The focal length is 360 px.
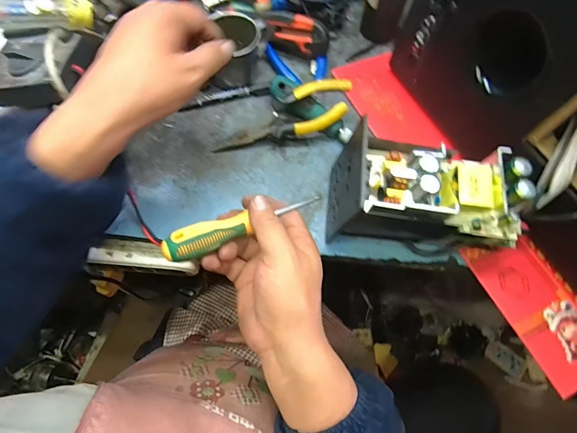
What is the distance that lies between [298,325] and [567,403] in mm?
1241

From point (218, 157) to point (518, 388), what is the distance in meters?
1.231

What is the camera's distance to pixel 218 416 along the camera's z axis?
28.6 centimetres

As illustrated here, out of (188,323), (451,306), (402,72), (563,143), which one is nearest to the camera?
(563,143)

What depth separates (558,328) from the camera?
0.363m

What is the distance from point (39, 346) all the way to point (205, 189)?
0.925 m

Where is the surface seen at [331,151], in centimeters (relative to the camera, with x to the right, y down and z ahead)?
(4.9, -7.6, 42.4)

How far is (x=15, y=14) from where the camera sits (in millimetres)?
269

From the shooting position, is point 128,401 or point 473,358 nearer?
point 128,401

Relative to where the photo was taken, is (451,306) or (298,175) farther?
(451,306)

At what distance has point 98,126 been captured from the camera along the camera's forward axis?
0.803ft

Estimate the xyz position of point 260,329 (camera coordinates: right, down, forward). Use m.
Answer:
(-0.024, 0.093, 0.294)

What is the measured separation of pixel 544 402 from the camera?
3.681 feet

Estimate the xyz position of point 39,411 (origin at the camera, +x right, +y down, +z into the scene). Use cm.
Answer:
(-17.2, 13.5, 23.7)

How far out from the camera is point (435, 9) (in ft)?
1.216

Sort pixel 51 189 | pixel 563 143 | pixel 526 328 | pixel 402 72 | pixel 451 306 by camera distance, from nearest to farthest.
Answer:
pixel 51 189, pixel 563 143, pixel 526 328, pixel 402 72, pixel 451 306

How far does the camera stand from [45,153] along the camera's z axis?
0.807 feet

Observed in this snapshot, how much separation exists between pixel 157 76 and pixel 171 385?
26.9cm

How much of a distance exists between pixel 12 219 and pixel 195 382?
0.210m

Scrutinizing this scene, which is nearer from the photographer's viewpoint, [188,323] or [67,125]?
[67,125]

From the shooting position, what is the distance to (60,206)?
0.817 ft

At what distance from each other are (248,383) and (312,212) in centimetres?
18.8

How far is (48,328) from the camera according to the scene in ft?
3.226
